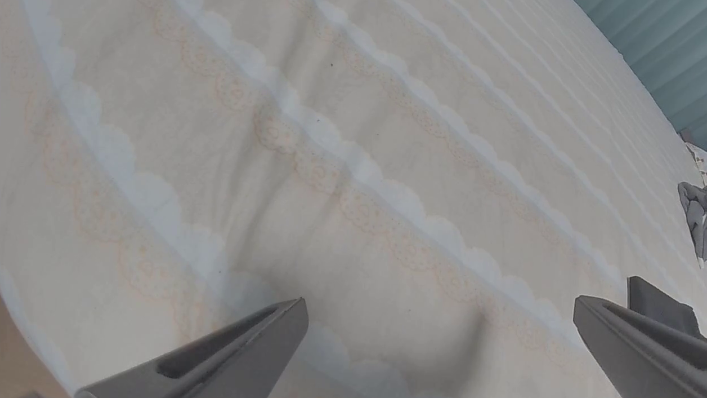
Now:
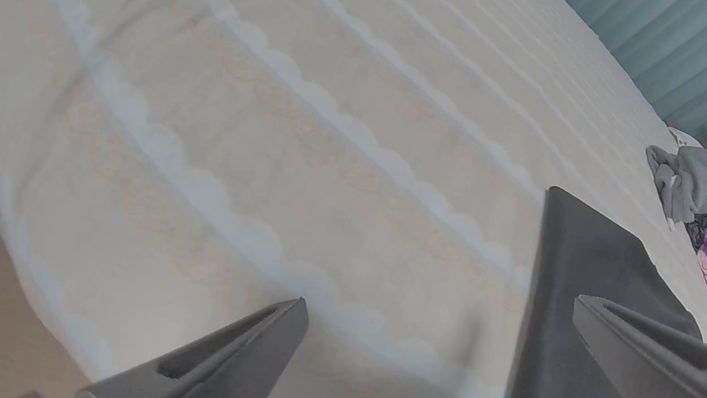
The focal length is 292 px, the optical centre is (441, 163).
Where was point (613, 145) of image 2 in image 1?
[658, 198]
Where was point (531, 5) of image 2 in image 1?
[577, 44]
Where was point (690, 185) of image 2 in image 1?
out of view
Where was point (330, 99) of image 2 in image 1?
[493, 261]
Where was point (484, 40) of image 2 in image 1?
[566, 119]
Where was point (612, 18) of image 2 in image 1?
[632, 33]
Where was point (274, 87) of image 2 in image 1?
[449, 267]
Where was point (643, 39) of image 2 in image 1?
[662, 54]
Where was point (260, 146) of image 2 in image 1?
[460, 342]
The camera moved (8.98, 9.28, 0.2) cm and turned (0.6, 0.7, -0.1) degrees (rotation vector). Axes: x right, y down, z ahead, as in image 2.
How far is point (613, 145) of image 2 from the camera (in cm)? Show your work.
In image 1: (658, 198)
Lens distortion: too large to triangulate
Depth by eye ≈ 42.7 cm
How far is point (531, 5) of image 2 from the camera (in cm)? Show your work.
In image 1: (577, 44)
Lens distortion: too large to triangulate
Depth by eye ≈ 56.0 cm
